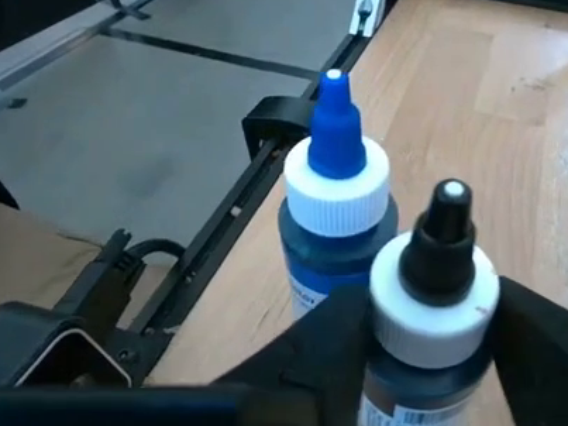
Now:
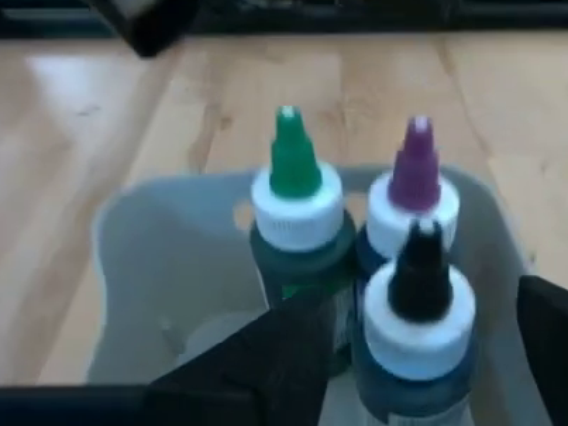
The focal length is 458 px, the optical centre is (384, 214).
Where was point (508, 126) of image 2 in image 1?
out of view
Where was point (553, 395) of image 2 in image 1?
on the gripper
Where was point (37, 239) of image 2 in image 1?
[560, 223]
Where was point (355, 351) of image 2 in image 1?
moved
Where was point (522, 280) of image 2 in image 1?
on the gripper
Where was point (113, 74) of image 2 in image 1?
[546, 47]
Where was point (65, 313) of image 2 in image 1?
out of view
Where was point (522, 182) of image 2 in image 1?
out of view
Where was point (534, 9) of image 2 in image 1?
out of view
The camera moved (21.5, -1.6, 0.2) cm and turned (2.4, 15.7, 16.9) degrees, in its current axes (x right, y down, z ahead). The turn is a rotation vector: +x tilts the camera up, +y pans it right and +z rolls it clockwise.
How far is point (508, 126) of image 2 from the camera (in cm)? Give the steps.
In image 1: out of view, so can't triangulate
Depth by eye ≈ 34.3 cm
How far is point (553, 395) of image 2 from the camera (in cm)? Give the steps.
In image 1: it moves with the camera, so can't triangulate
Depth by eye ≈ 8.9 cm
